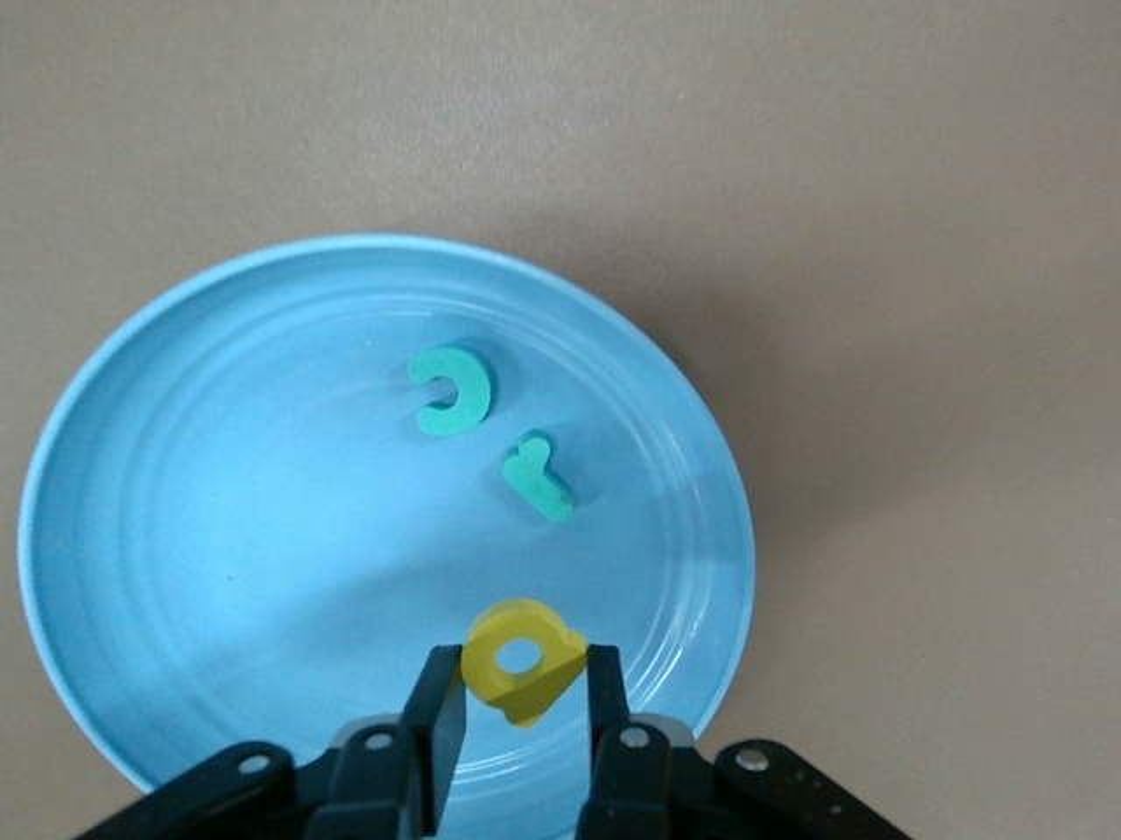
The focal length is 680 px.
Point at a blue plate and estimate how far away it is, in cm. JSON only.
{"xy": [212, 527], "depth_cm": 19.9}
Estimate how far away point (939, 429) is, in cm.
21.0
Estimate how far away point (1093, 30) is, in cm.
18.1
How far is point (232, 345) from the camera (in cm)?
18.2
